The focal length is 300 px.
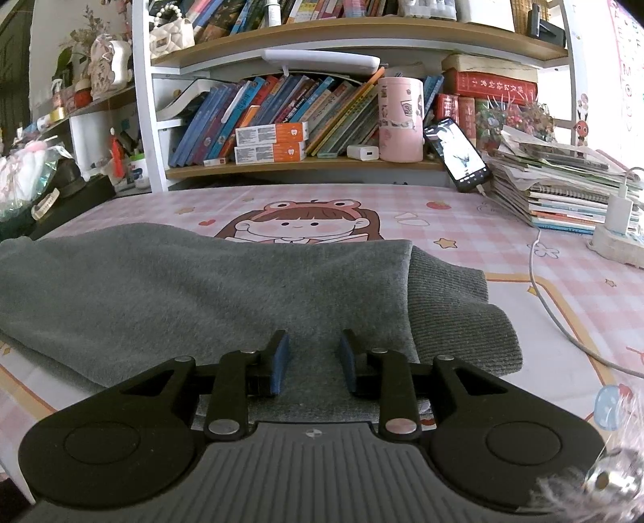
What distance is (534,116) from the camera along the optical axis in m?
0.422

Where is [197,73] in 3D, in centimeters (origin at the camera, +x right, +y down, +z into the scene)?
(-32.4, -55.0, 67.7)

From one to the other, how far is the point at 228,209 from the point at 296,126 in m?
0.226

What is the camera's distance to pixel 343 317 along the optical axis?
0.440ft

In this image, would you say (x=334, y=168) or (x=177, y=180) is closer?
(x=334, y=168)

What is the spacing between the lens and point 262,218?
1.275 ft

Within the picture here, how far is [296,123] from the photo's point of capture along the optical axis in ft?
1.747

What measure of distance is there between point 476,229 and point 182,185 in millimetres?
631

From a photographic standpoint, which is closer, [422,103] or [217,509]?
[217,509]

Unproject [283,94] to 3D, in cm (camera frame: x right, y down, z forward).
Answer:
(-5.9, -36.5, 55.8)

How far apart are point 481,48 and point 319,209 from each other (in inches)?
20.06

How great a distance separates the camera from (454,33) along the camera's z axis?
38.7 centimetres

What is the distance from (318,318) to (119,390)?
9.3 cm

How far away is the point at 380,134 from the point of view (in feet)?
1.668

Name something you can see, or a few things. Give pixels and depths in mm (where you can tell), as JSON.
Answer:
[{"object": "pink checked table mat", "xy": [463, 225], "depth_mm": 333}, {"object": "grey fleece garment", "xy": [201, 290]}, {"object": "ribbed cuff", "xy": [463, 314], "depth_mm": 131}]

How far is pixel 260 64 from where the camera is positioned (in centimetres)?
65.1

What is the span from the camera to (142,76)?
1.617 feet

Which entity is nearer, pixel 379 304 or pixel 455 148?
pixel 379 304
